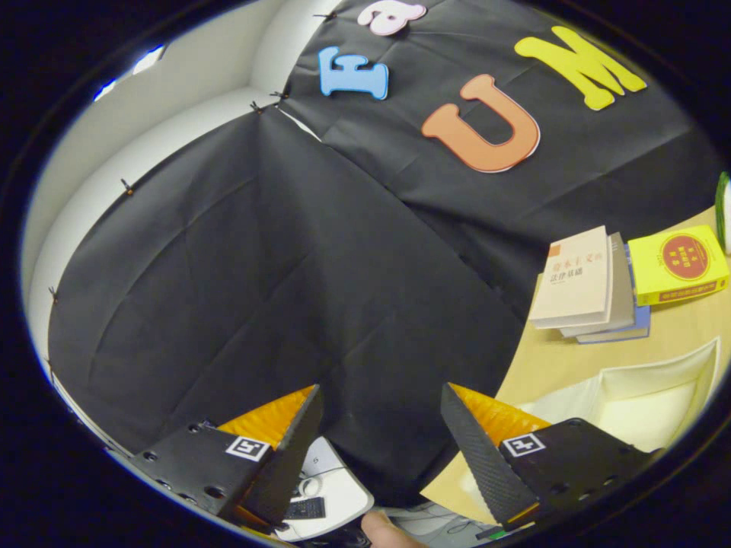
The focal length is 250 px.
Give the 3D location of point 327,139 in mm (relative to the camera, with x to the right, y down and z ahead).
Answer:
(-184, -690, 938)

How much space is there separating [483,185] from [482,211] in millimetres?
104

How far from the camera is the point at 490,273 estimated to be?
2.800ft

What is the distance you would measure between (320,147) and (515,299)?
3.600ft

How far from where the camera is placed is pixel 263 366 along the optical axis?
715 millimetres

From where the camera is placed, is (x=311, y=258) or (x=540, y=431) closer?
(x=540, y=431)

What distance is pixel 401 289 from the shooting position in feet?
2.746

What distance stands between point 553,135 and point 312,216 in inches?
33.57

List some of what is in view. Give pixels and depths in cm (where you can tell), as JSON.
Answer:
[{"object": "wooden table", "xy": [563, 357], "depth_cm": 35.7}, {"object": "yellow book", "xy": [679, 266]}, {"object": "watermelon-slice toy", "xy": [730, 214]}, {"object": "white open-topped storage box", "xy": [655, 396]}]

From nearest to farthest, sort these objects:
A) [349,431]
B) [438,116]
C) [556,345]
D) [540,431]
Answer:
[540,431], [556,345], [438,116], [349,431]

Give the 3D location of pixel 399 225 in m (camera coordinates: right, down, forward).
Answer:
(0.121, -0.203, 0.875)

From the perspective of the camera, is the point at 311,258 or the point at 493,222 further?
the point at 311,258

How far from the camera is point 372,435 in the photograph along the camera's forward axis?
0.714 meters

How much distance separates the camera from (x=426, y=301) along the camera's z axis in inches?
32.73

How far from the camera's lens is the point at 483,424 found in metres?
0.082

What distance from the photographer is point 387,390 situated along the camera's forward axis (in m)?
0.765

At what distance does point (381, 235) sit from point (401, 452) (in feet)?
3.188

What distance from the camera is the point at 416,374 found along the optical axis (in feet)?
2.557
